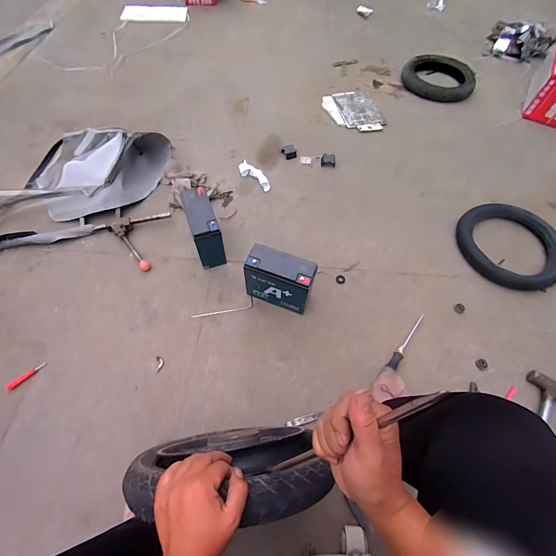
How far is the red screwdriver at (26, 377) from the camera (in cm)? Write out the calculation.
Edge pixels: (6, 390), (46, 363)
Real span across the line of sight: about 12.3 cm
Apparent span = sqrt((46 - 6)^2 + (390 - 363)^2) = 48 px
Focal length: about 300 px
Distance from the camera = focal length * real span / apparent span = 300 * 12.3 / 48 = 76.9 cm
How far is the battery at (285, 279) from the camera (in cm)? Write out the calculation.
Edge pixels: (243, 265), (310, 289)
Real span across the line of sight: about 19.7 cm
Apparent span = sqrt((310 - 243)^2 + (289 - 265)^2) = 71 px
Distance from the camera = focal length * real span / apparent span = 300 * 19.7 / 71 = 83.2 cm
